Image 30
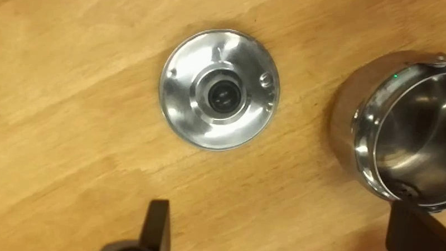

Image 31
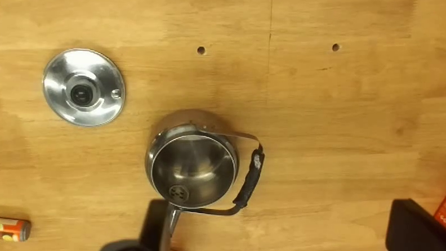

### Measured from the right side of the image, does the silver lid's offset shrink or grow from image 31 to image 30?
Shrink.

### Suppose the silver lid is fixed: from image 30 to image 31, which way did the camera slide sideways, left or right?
Right.

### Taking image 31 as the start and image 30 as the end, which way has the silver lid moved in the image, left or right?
Right.

